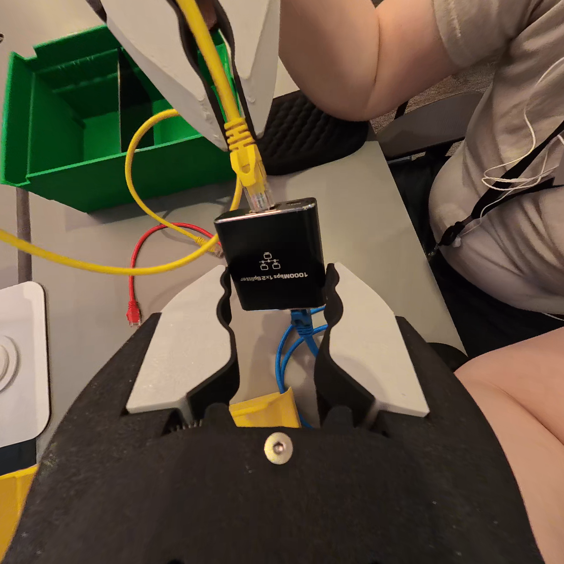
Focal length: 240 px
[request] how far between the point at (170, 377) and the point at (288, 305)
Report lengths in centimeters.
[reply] 7.8 cm.
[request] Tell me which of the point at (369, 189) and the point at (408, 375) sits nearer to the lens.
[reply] The point at (408, 375).
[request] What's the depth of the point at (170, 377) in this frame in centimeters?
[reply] 6.7 cm.
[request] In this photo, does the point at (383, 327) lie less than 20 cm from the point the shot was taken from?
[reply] Yes.
